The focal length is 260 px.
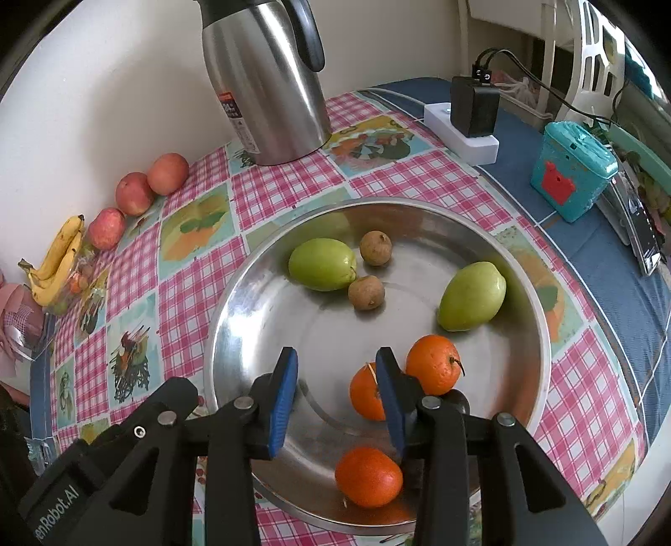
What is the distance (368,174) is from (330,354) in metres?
0.184

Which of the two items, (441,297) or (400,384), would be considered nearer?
(400,384)

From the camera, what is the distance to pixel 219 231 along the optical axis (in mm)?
256

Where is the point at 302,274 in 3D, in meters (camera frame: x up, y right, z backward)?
(0.010, -0.023, -0.182)

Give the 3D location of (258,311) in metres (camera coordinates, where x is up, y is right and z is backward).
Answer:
(-0.017, -0.059, -0.194)

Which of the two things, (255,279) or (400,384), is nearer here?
(400,384)

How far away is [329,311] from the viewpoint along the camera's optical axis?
0.192 metres

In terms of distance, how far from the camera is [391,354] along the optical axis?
0.357ft

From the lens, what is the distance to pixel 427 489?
0.043 metres

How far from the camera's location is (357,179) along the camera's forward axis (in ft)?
0.812

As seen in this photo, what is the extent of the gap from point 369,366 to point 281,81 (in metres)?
0.284

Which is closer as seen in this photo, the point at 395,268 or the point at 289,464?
the point at 289,464

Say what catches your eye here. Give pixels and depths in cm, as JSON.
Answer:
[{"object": "orange", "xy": [364, 393], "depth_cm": 13.4}]

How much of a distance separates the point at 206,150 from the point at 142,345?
335 mm

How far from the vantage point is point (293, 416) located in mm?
162

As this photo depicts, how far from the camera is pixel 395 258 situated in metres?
0.196

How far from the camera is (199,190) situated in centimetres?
31.0

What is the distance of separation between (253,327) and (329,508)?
0.459 ft
